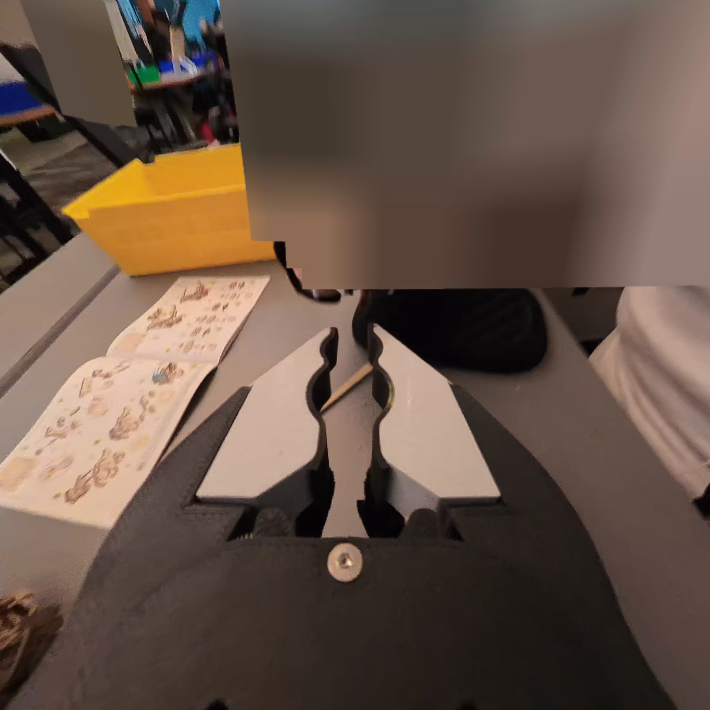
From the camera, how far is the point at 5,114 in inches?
58.50

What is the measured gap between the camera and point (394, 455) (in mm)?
73

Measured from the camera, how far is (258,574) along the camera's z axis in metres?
0.049

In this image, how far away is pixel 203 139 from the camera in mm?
3598

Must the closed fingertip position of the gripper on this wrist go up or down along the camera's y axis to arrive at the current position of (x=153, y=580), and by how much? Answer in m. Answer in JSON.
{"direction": "down", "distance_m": 0.053}

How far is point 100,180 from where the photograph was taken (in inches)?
137.35

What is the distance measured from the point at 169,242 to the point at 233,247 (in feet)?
0.276

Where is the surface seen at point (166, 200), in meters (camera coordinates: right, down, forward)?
(-0.231, -0.189, 0.366)

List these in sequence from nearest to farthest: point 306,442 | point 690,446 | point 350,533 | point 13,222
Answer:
point 306,442
point 350,533
point 690,446
point 13,222

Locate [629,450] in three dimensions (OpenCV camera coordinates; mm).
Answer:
(193, 67, 209)

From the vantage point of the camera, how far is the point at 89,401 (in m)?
0.282

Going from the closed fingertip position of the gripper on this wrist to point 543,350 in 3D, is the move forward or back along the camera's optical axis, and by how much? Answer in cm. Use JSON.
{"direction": "forward", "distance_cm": 10.9}

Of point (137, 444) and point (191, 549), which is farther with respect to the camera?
point (137, 444)

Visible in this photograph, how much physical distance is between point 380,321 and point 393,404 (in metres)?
0.217

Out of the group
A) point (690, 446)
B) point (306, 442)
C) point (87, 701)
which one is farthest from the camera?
point (690, 446)

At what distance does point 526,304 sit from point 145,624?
1.082ft

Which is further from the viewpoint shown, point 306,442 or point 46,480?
point 46,480

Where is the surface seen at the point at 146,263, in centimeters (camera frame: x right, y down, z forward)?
(-30.5, -13.4, 43.7)

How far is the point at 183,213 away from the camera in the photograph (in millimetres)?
380

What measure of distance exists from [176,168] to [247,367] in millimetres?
447

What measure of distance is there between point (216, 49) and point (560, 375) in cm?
115.4

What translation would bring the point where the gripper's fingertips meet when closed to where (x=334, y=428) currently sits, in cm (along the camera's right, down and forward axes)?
(-1.7, 7.5, 9.3)

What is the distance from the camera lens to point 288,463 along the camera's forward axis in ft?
0.233

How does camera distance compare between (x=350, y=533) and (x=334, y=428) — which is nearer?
(x=350, y=533)

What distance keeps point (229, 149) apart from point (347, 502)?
57.5cm

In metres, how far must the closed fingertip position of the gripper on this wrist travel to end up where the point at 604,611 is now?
0.125

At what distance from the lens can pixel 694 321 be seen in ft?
0.686
